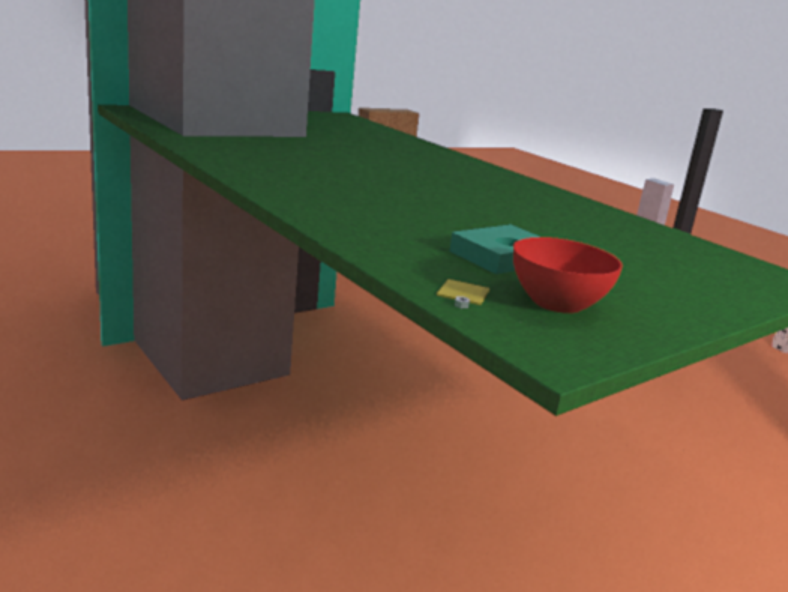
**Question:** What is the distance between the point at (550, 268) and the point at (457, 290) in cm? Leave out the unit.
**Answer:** 16

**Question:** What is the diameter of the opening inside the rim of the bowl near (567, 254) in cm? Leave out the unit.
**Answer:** 16

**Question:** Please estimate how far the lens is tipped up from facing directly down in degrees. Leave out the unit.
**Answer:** 68

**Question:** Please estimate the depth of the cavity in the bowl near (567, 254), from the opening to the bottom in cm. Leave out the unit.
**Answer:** 7

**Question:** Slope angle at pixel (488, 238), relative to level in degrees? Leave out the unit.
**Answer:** 1

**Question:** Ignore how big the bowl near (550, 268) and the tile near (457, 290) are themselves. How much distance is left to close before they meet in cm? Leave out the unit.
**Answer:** 5

